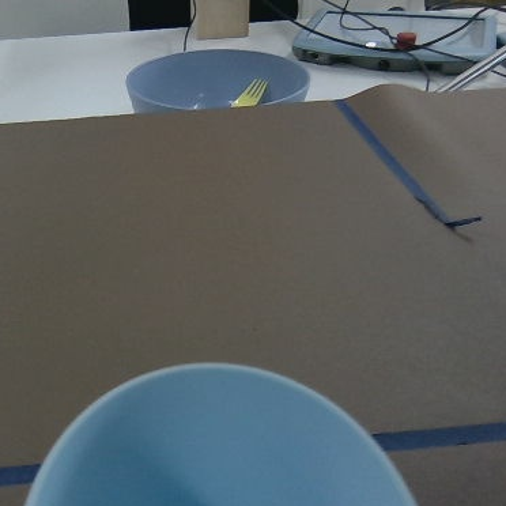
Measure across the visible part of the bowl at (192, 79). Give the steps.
Real size ~ 19.4 cm
Edges: (126, 85), (306, 72)
Apparent size = sqrt((306 - 126)**2 + (85 - 72)**2) = 180 px
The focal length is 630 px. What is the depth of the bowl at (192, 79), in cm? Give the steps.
Distance from the camera = focal length * real size / apparent size = 630 * 19.4 / 180 = 67.9 cm
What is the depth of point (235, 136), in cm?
53.1
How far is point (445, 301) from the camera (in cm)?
34.8
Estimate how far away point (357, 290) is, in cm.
35.9
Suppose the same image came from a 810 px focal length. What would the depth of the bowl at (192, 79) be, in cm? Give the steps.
Distance from the camera = focal length * real size / apparent size = 810 * 19.4 / 180 = 87.3 cm
